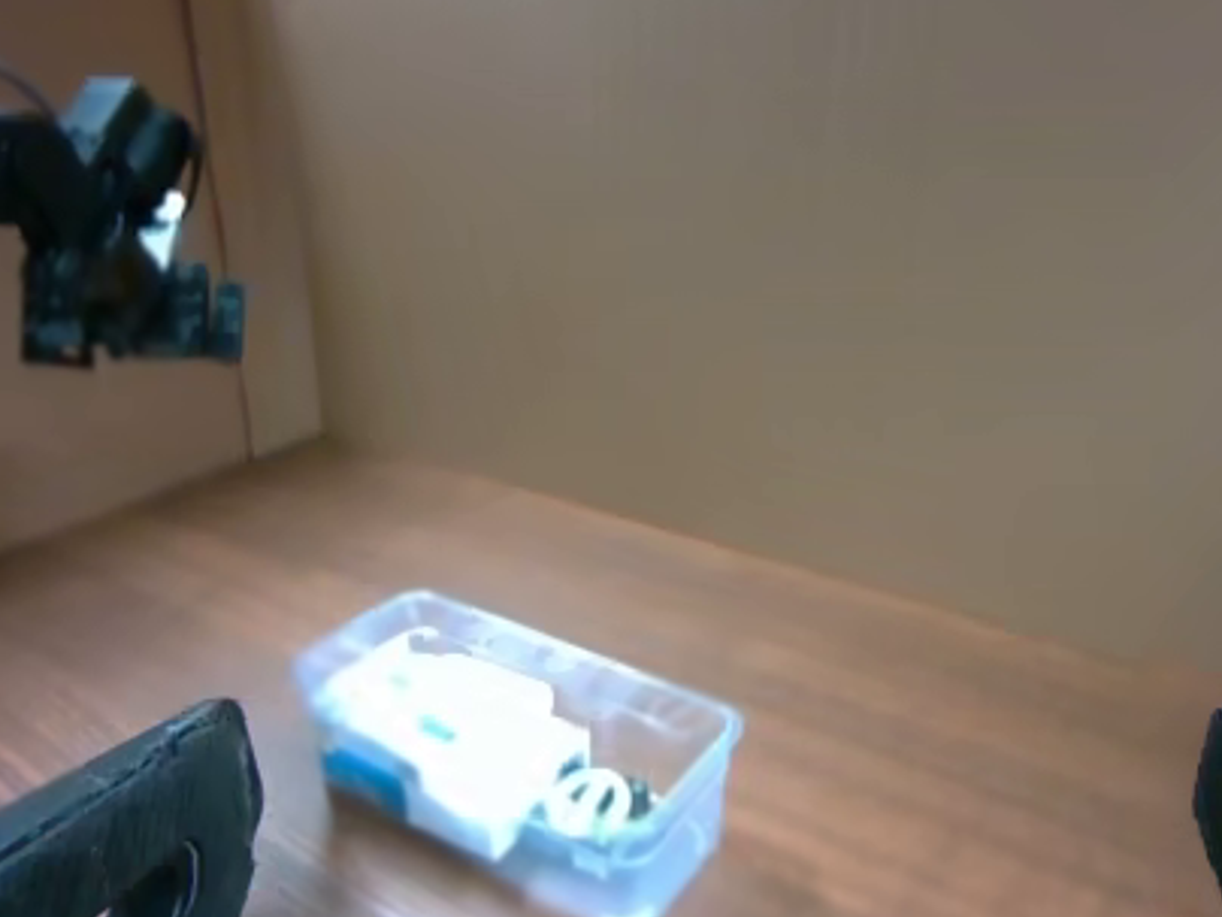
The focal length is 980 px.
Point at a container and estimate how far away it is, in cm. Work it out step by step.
Position in the image: (651, 730)
Endpoints: (294, 669), (718, 838)
Apparent size = √((718 - 294)² + (838 - 669)²) = 456 px
True size ≈ 32.7 cm
Depth = focal length × true size / apparent size = 980 × 32.7 / 456 = 70.3 cm
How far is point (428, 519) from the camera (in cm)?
113.7
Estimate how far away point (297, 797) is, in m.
0.712
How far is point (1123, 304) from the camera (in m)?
0.810
